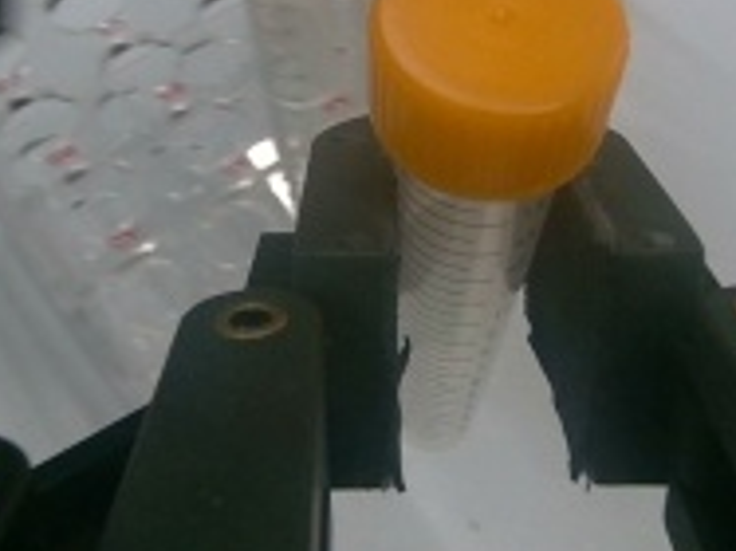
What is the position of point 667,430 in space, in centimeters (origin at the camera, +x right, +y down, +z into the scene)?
(2.8, 1.5, 8.1)

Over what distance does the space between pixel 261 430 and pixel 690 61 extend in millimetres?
245

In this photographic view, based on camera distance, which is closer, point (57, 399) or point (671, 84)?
point (57, 399)

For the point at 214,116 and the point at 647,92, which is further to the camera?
the point at 647,92

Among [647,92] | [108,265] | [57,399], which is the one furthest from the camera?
[647,92]

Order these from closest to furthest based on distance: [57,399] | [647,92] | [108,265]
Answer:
[108,265] < [57,399] < [647,92]

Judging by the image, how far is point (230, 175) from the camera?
0.167m

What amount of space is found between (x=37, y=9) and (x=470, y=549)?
0.154 meters

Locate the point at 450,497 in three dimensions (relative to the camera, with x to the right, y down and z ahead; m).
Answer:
(0.019, 0.051, 0.202)

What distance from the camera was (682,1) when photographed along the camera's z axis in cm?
27.7

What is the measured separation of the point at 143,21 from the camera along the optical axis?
18.6cm

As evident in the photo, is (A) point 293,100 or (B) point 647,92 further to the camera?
(B) point 647,92

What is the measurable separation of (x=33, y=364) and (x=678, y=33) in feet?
0.711

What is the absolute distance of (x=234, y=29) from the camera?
0.185 metres

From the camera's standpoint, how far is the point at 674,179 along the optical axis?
241 mm

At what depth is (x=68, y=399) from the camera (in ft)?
0.712

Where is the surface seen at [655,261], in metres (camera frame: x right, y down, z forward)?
(0.025, -0.001, 0.074)

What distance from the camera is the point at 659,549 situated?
0.194 metres

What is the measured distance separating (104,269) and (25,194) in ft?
0.078

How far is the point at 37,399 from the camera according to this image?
217mm

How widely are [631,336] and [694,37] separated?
224 mm

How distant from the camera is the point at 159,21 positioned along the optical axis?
186mm
